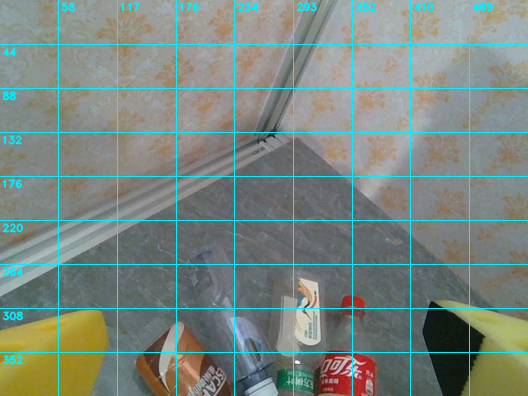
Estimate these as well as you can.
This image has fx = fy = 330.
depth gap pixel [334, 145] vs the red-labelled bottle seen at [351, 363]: 279 millimeters
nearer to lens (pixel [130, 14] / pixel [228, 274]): pixel [130, 14]
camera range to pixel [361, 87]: 549 millimeters
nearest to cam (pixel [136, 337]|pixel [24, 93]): pixel [24, 93]
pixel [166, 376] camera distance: 291 millimeters
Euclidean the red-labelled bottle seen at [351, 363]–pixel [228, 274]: 165 millimeters
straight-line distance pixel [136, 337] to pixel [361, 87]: 499 millimeters
